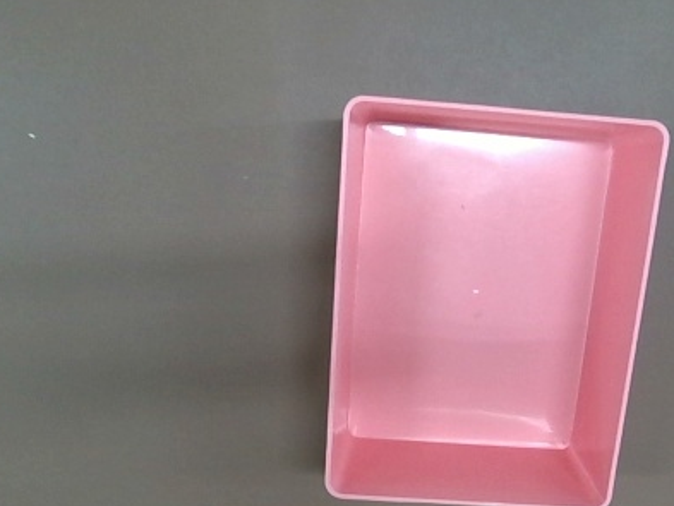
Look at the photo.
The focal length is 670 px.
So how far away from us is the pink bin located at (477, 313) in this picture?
0.606 metres
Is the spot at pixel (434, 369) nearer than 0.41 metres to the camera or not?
no
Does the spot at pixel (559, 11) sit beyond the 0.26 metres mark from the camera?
yes
